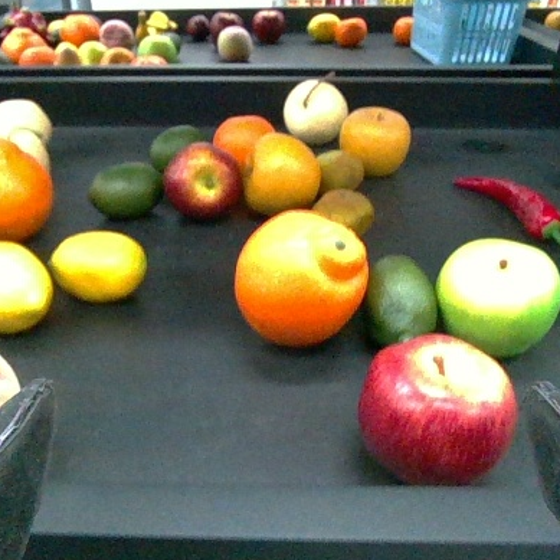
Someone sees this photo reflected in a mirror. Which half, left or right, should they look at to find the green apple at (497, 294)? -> left
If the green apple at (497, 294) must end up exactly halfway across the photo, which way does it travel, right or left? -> left
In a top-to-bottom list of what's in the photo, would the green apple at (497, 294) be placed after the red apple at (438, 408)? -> no
